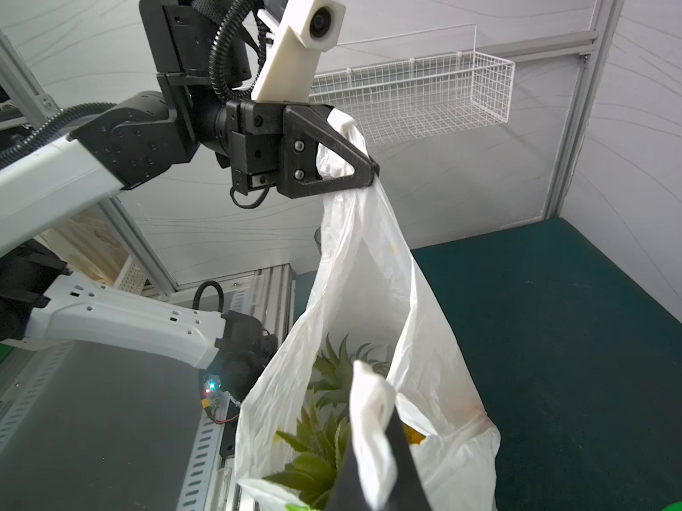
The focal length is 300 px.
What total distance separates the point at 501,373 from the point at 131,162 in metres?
0.576

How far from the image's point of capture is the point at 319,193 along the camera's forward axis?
9.14 inches

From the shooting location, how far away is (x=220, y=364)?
451 mm

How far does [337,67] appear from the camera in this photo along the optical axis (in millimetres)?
543

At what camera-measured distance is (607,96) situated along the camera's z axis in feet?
1.838

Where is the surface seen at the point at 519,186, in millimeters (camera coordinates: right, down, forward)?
(458, -165, 718)

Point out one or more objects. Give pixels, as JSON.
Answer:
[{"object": "pineapple", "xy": [329, 397]}]

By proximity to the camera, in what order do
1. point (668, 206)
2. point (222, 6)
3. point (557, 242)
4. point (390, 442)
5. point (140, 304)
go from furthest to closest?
point (557, 242)
point (668, 206)
point (140, 304)
point (222, 6)
point (390, 442)

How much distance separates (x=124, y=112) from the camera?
0.862 feet

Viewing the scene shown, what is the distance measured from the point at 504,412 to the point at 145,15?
59.9 cm

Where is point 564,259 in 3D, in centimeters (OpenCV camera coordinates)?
(53.3, 0.8, 65.9)

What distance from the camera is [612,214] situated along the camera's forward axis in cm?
60.4

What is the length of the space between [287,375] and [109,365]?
0.634m

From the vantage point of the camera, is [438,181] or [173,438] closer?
[173,438]

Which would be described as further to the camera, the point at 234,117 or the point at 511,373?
the point at 511,373

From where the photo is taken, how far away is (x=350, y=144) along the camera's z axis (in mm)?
211

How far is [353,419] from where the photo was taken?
0.228 ft

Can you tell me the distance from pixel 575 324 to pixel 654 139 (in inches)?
13.88
